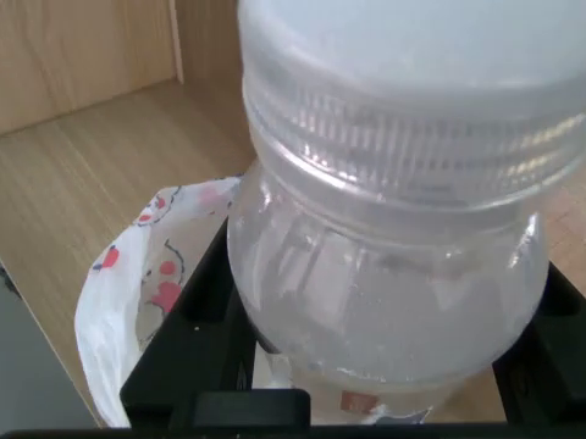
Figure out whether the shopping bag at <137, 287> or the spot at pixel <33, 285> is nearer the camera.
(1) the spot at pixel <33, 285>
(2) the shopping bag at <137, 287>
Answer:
2
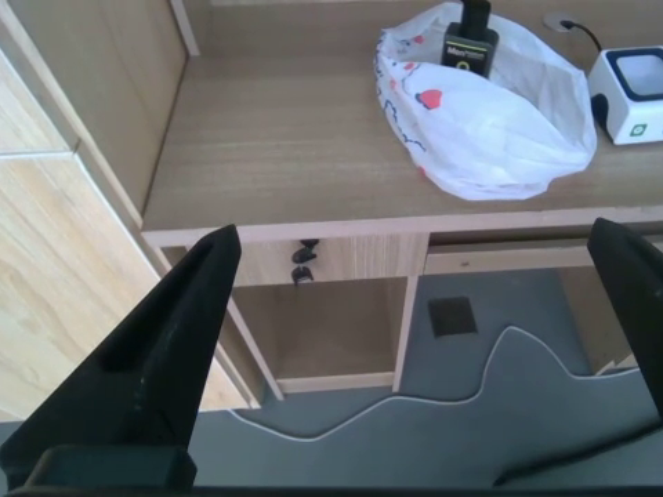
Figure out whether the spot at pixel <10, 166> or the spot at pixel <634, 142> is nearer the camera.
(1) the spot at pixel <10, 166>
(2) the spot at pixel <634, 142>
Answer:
1
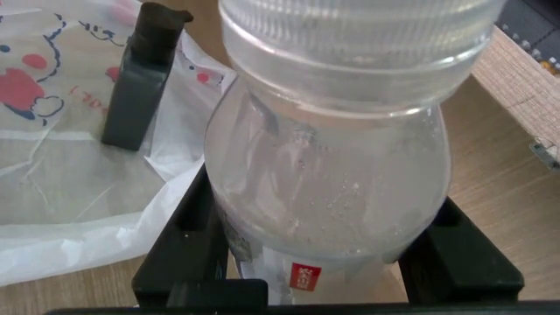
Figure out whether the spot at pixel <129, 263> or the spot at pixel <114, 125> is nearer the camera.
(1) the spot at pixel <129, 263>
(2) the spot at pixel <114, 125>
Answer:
1
